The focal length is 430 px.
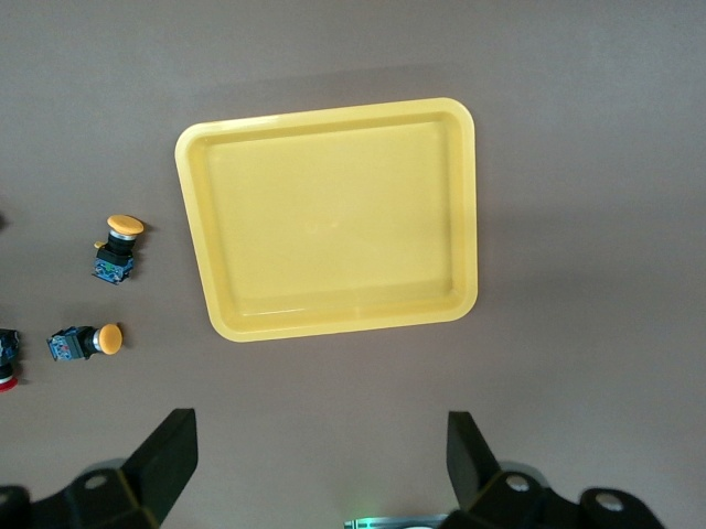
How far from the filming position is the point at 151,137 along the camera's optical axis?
1.611 ft

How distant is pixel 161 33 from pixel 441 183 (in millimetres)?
354

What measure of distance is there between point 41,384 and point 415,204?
22.14 inches

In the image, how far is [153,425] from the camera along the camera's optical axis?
23.81 inches

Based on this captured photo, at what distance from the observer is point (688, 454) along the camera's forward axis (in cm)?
63.7

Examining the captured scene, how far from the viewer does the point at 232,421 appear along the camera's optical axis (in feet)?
1.983

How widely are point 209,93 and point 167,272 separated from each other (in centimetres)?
22.5

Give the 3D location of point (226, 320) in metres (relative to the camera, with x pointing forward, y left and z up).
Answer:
(0.535, 0.162, -0.068)

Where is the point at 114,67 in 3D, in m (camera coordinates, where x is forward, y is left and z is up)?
(0.468, 0.268, 0.220)

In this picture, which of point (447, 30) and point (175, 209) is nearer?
point (447, 30)

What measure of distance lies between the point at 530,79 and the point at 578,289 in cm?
27.0

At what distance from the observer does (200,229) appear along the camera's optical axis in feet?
1.625

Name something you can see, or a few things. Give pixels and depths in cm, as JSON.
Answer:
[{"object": "yellow tray", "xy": [331, 114], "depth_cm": 46.8}]

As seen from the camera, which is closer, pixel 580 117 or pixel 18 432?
pixel 580 117

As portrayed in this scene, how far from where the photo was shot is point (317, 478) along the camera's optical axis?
2.090 ft

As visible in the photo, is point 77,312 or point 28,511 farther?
point 77,312

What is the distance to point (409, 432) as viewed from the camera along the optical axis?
61.6 centimetres

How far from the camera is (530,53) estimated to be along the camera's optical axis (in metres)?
0.473
